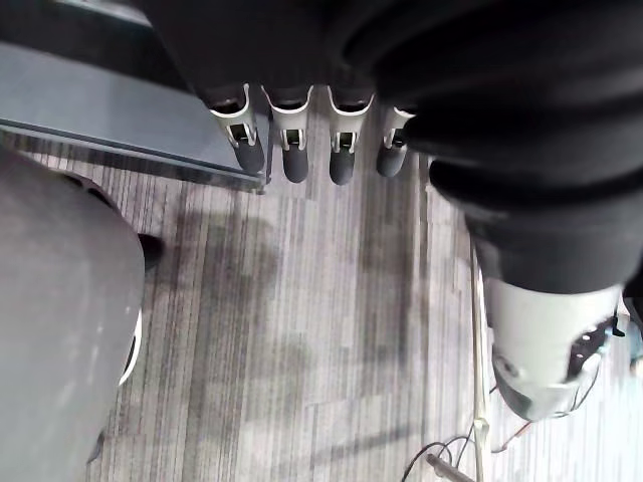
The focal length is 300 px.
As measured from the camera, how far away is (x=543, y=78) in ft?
0.160

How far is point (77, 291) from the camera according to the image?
0.133 meters

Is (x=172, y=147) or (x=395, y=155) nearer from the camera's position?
(x=395, y=155)

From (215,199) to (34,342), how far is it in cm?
54.7

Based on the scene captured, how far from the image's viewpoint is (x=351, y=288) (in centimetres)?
75.8

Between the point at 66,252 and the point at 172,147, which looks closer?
the point at 66,252

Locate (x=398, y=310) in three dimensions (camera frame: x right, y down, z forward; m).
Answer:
(0.183, 0.161, 0.821)

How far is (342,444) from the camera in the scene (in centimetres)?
72.5

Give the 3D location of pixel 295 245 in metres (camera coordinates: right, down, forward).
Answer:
(-0.079, -0.012, 0.698)

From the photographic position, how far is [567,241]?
0.226 feet

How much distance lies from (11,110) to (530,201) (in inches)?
21.79

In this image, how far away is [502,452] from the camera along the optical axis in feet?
3.210

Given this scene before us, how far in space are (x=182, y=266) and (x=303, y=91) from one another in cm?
55.0

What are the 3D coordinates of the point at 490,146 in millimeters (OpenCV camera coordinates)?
(32, -21, 61)

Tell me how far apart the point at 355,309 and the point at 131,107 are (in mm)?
588

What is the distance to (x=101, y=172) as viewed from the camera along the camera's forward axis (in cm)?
53.3

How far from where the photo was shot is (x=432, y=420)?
0.855 meters

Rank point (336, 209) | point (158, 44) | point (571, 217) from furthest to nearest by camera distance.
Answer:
point (336, 209), point (158, 44), point (571, 217)

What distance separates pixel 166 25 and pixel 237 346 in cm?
62.9

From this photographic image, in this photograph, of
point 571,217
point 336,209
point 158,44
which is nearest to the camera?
point 571,217

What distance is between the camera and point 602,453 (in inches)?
49.73

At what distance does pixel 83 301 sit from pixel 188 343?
500 mm

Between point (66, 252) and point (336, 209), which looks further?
point (336, 209)
